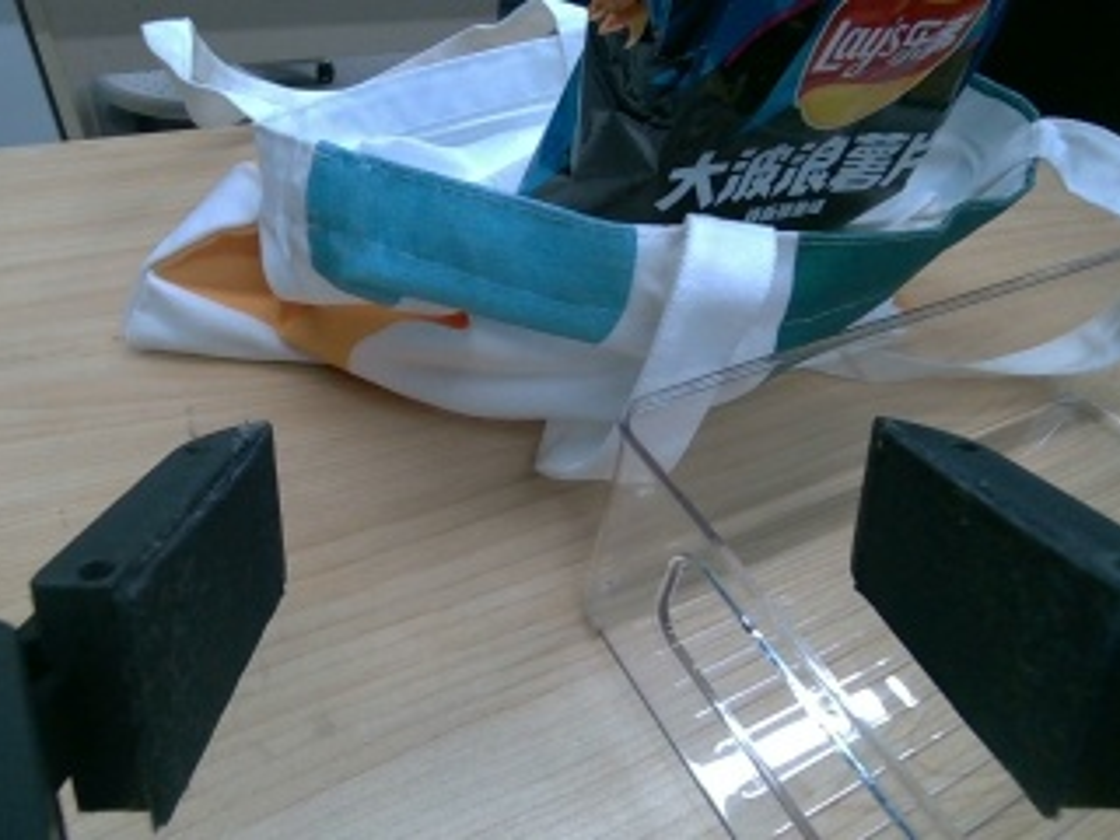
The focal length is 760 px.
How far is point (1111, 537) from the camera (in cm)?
6.8
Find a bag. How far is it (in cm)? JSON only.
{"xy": [362, 257], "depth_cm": 20.7}
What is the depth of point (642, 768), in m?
0.199
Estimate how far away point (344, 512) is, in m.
0.256
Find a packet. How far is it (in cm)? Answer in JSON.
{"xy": [754, 110], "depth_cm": 21.2}
